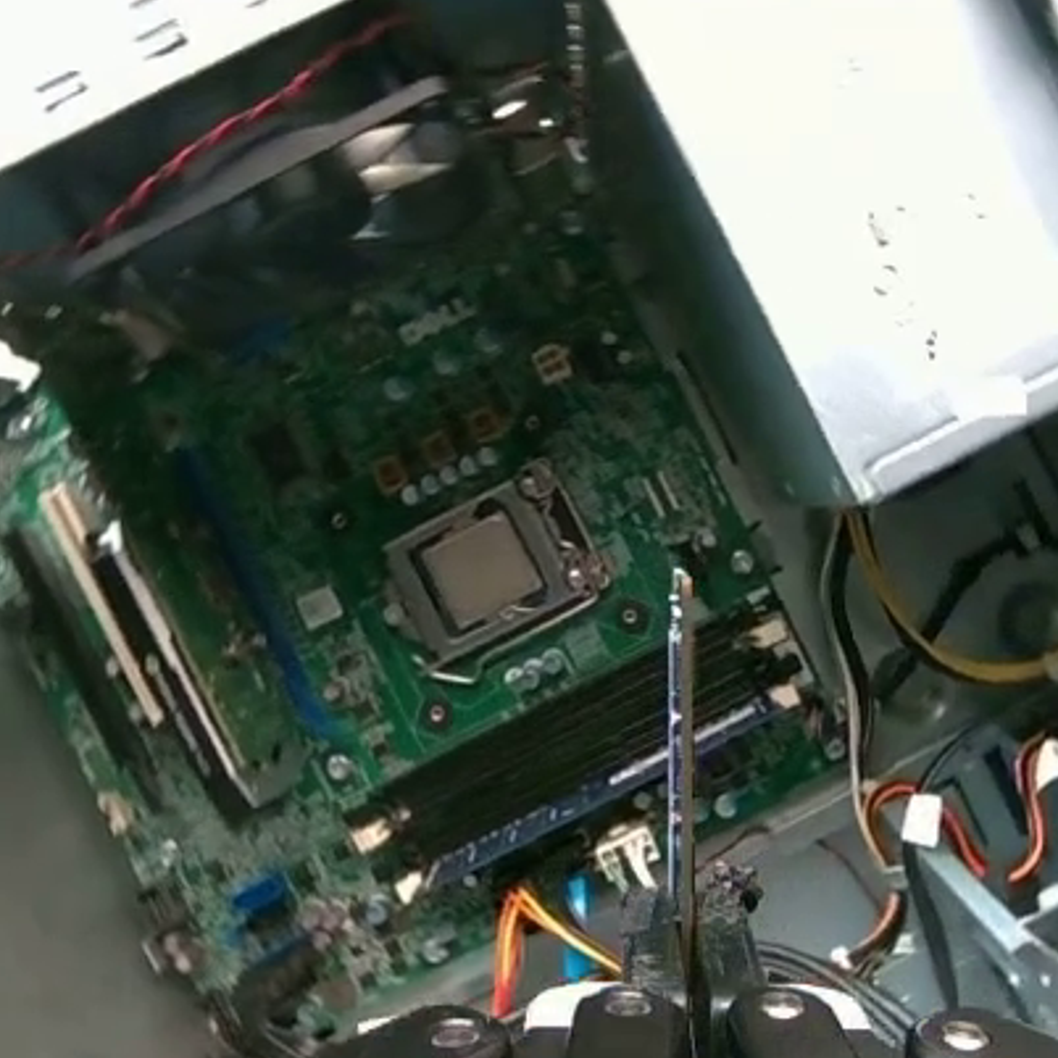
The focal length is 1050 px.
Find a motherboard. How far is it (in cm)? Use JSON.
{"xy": [332, 572], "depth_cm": 36.2}
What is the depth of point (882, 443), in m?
0.22
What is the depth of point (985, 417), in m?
0.22
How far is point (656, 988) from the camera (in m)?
0.12
